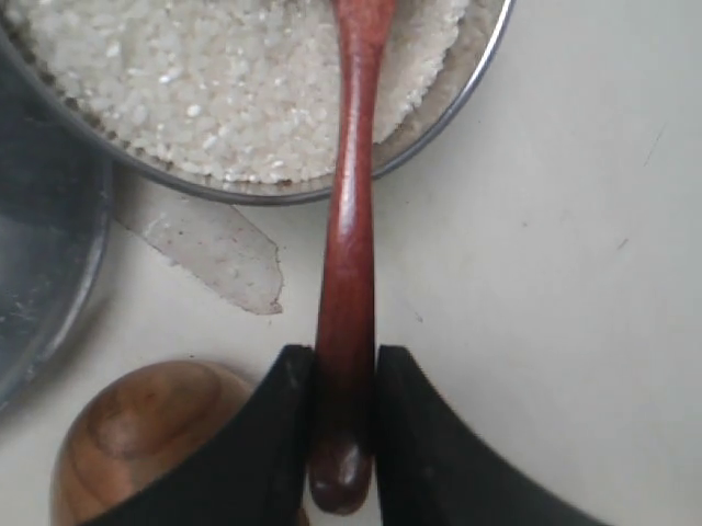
In this picture, how far from the camera is the wooden spoon at (347,252), in millimetres? -> Roughly 114 mm from the viewpoint.
Camera distance of the steel bowl at (461,103), in millimetres? -> Depth: 156 mm.
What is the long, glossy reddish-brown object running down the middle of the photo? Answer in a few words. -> A wooden utensil, likely a spoon
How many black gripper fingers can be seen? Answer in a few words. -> Two
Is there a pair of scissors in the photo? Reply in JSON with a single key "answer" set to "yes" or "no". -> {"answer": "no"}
Tell me the depth offset from pixel (69,88) to the spot at (155,433). Answer in millimetres. -> I'd say 38 mm.
